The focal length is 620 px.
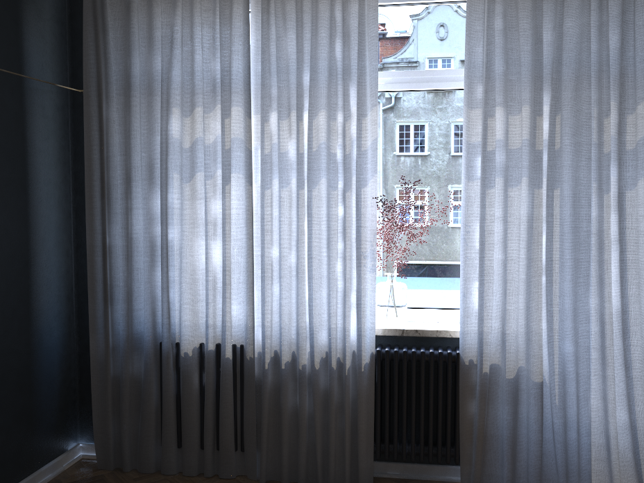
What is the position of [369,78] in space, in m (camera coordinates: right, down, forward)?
(0.24, -0.83, 3.15)

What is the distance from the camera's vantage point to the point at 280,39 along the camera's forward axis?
3.17 meters

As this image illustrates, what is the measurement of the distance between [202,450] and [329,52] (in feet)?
7.40

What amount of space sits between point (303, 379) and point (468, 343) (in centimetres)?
87

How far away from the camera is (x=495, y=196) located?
3.04 meters

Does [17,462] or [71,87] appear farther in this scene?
[71,87]

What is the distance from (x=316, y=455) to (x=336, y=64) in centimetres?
204

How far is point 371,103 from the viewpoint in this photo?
10.4ft

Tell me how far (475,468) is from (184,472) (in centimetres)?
158

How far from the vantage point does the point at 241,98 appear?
130 inches

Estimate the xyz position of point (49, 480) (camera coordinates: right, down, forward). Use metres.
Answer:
(-1.48, 1.30, 3.35)

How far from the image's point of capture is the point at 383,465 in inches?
133

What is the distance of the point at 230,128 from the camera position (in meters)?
3.27

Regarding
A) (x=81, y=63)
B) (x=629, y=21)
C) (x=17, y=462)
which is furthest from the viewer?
(x=81, y=63)

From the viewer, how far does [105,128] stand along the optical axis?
3423 millimetres

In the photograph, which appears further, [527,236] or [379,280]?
[379,280]

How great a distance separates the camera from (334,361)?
319cm

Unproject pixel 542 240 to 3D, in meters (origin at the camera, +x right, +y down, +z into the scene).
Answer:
(1.08, -0.01, 3.00)

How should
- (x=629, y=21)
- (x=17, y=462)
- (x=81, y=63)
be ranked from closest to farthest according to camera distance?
1. (x=629, y=21)
2. (x=17, y=462)
3. (x=81, y=63)

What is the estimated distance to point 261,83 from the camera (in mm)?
3199

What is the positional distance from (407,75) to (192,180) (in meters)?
1.33

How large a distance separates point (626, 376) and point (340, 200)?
1647 mm

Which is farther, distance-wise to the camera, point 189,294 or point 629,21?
point 189,294
